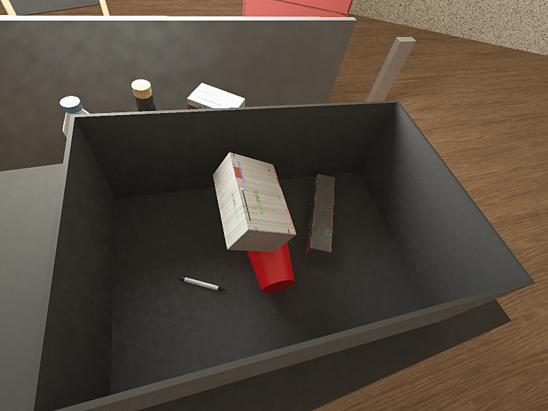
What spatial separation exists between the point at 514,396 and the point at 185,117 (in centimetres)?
166.5

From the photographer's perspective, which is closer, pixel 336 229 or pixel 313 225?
pixel 313 225

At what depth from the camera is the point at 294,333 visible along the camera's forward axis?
1.738ft

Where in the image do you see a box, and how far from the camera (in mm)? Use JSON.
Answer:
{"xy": [251, 205], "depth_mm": 460}

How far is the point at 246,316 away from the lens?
53.4 centimetres

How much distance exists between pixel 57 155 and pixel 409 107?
7.641ft

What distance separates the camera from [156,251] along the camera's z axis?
57.7 centimetres

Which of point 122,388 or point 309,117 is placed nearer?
point 122,388

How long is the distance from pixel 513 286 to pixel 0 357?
0.753 metres

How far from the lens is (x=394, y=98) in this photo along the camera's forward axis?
93.21 inches

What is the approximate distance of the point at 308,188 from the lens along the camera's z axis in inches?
28.58

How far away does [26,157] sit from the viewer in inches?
35.48

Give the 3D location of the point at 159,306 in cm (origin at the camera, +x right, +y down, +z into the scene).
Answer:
(-20.2, 17.9, 52.1)

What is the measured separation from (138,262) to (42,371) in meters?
0.291

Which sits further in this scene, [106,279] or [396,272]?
[396,272]

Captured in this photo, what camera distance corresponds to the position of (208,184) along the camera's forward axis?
2.198 ft

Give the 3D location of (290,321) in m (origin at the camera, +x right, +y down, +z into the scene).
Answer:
(0.030, 0.213, 0.540)

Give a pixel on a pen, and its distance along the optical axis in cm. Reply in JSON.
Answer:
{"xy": [201, 283], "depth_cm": 54.7}

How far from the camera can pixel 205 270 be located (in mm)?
571
